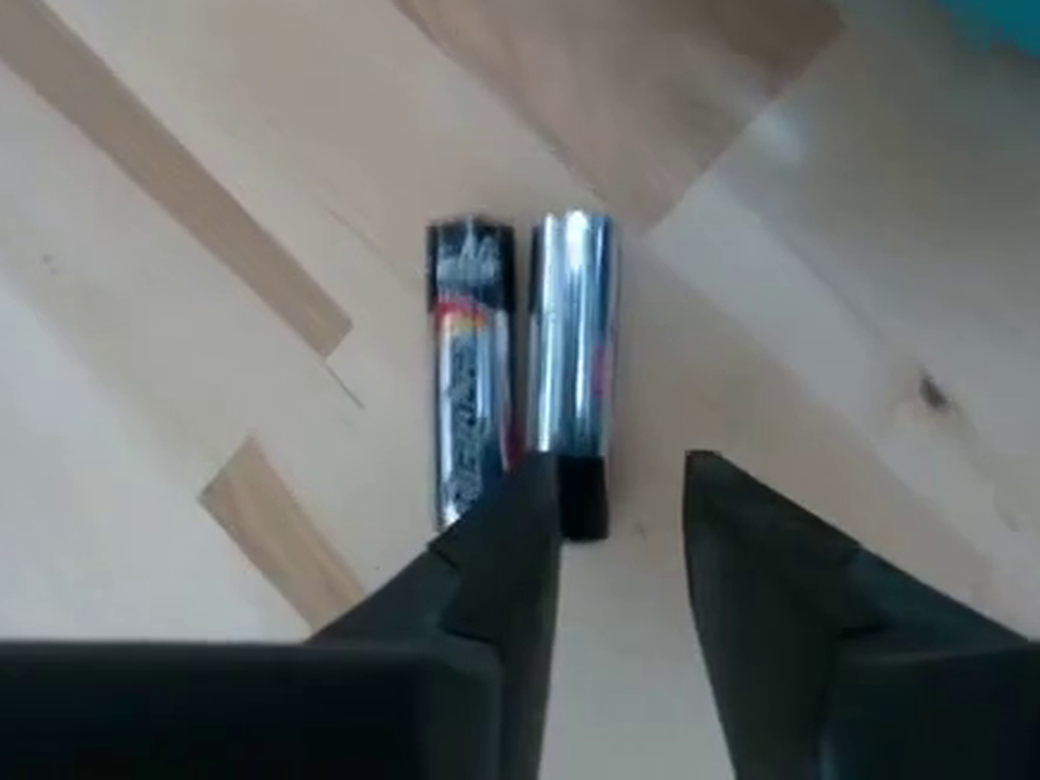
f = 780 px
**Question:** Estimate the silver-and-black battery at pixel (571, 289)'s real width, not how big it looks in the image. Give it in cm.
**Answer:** 1.3 centimetres.

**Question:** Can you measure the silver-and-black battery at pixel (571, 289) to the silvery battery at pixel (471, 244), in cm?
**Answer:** 1.7 centimetres.

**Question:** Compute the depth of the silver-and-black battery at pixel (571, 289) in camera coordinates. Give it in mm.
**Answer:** 122 millimetres.

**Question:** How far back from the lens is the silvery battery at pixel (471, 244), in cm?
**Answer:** 12.3 centimetres.

